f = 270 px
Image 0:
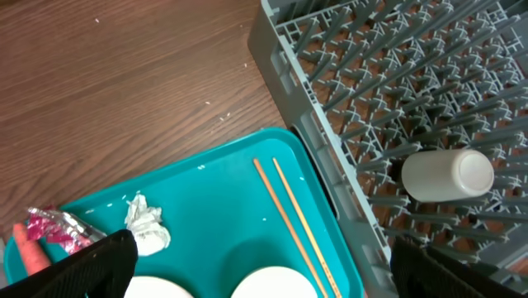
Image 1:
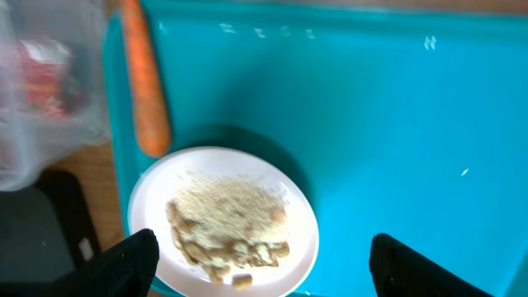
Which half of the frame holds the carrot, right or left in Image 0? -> left
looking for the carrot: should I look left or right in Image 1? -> left
